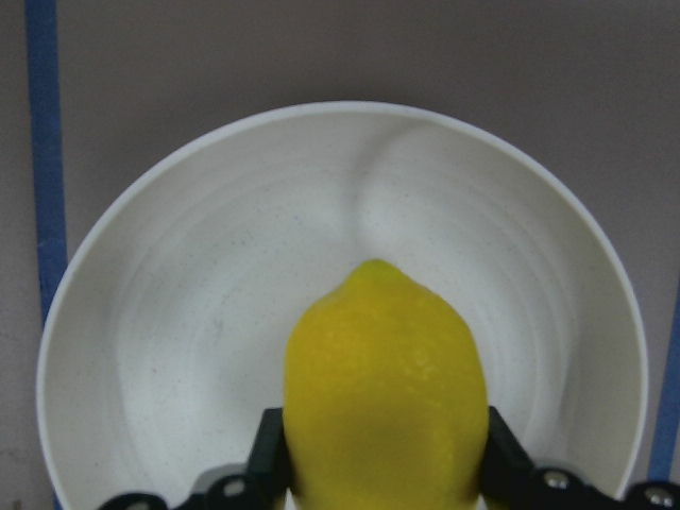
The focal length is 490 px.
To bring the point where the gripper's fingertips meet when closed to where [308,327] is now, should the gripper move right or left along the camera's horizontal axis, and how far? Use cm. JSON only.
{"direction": "left", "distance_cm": 2.1}

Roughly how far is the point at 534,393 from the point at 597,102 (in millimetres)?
108

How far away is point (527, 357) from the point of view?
0.184 metres

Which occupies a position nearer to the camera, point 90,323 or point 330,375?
point 330,375

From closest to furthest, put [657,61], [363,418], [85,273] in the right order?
[363,418] < [85,273] < [657,61]

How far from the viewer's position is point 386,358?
122mm

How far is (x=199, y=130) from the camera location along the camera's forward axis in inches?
6.66

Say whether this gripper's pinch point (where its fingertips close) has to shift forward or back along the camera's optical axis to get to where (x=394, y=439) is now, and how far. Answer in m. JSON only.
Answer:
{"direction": "back", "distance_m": 0.038}

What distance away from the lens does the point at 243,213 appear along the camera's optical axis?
0.167 meters

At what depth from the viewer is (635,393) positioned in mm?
168

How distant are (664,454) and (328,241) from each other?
16.4cm

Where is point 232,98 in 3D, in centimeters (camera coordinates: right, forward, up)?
(-3.7, 16.8, 5.3)

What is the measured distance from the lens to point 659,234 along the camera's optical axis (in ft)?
0.601

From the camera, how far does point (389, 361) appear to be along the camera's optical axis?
4.81 inches

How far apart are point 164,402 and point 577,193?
168 millimetres

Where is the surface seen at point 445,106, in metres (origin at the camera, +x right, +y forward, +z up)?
(0.036, 0.171, 0.051)

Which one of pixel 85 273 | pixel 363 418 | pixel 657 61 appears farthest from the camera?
pixel 657 61

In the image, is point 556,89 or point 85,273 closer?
point 85,273

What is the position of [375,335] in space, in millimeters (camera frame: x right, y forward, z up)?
(8, 125, -20)

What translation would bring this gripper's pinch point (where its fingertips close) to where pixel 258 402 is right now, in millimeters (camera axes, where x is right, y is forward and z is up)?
(-43, 24, 3)

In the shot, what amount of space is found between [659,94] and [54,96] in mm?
209

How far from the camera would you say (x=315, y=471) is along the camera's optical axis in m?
0.127

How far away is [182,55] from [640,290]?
186mm

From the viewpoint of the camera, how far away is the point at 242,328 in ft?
0.584

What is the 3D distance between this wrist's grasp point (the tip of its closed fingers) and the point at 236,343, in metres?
0.059
